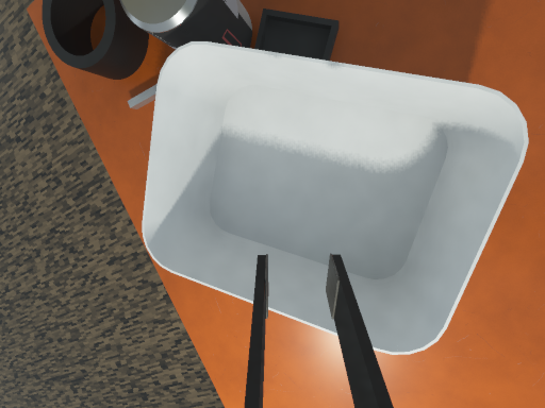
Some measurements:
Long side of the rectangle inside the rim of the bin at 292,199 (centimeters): 23.7 cm
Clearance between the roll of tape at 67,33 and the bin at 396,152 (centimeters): 12.1 cm
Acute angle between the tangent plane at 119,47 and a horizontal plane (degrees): 90°
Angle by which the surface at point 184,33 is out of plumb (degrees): 0°
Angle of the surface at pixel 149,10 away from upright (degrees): 90°
